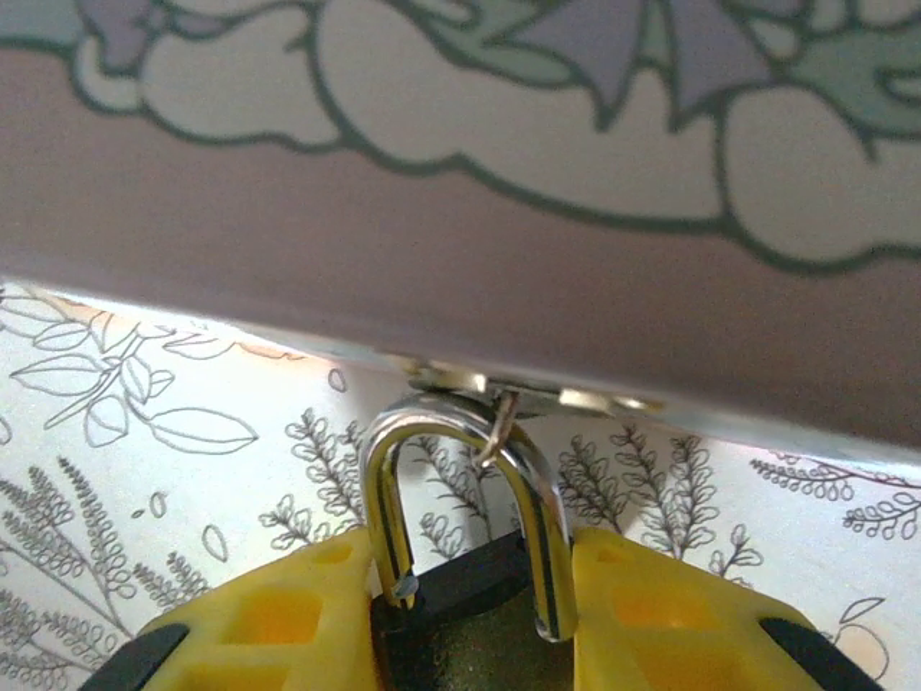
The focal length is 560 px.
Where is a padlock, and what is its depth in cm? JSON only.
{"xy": [458, 626], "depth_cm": 7.9}
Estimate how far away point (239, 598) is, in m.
0.070
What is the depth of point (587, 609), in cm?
6.6
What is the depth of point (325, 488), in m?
0.103
